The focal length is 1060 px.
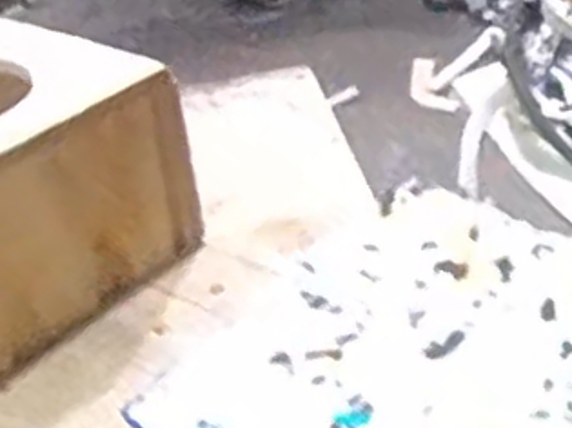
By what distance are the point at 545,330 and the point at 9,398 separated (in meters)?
0.23

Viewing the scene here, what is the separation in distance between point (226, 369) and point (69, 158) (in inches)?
6.07

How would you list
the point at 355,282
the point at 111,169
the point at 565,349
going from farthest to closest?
1. the point at 111,169
2. the point at 355,282
3. the point at 565,349

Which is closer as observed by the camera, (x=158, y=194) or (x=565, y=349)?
(x=565, y=349)

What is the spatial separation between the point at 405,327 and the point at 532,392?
2.18 inches

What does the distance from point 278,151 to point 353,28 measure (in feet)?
1.52

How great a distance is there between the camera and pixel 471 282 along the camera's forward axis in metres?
0.38

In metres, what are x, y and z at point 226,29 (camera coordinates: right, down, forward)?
(-0.111, -0.349, 2.045)

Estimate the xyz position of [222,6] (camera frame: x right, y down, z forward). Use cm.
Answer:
(-12.3, -40.8, 212.5)

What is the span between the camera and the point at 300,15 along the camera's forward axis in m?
2.03

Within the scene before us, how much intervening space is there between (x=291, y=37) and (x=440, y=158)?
20.60 inches

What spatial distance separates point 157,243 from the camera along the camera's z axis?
523 mm

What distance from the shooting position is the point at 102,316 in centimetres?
49.9

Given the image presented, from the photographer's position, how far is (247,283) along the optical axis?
512mm

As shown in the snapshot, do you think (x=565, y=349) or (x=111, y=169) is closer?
(x=565, y=349)

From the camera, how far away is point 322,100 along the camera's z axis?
66.95 inches

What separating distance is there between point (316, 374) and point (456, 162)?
1217 millimetres

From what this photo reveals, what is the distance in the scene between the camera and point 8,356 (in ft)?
1.55

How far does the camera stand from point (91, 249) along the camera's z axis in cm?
49.4

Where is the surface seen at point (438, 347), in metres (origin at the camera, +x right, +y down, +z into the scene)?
(0.052, 0.045, 0.354)

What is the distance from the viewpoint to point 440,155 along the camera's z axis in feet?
5.13

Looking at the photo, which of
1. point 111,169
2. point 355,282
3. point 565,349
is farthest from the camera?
point 111,169
